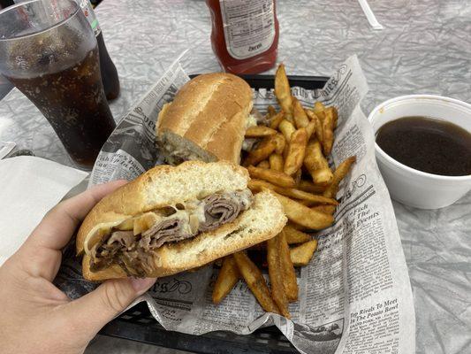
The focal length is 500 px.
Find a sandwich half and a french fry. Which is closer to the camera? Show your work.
Sandwich half: at (175, 221), depth: about 31.0 cm
French fry: at (291, 193), depth: about 37.0 cm
Depths: 31.0 < 37.0
Closer: sandwich half
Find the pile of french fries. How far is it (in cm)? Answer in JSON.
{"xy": [292, 188], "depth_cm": 37.3}
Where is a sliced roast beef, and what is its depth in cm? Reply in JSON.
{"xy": [166, 233], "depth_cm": 30.4}
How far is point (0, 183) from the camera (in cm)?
39.2
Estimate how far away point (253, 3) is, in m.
0.475
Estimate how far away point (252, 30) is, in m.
0.501
